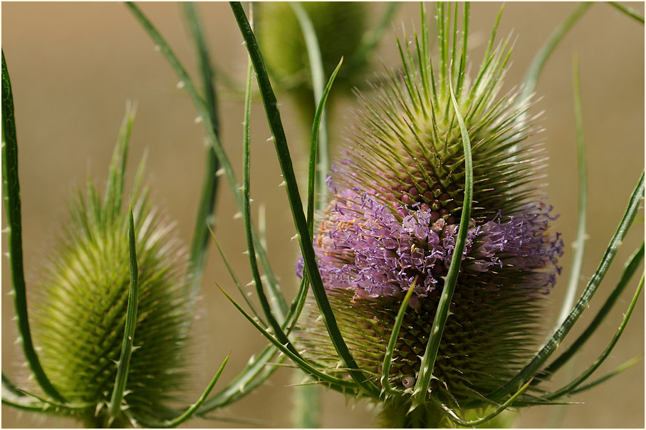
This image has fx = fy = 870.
Prompt: Planning a pinch grasp on the spiky seed head at (425, 221): how wide is it? Measure in centimeters. Round it.
Response: 4

Prompt: In the real world, how long is the spiky seed head at (425, 221)? Measure in centimeters. Round it.
Response: 7

Prompt: I'd like the distance from the camera to the spiky seed head at (425, 221). Measure in centimeters. Round it.
Response: 15

Prompt: Quick check: how far is the spiky seed head at (425, 221) from the green leaf at (452, 269)? Measure in centimeters. Round it.
Response: 2

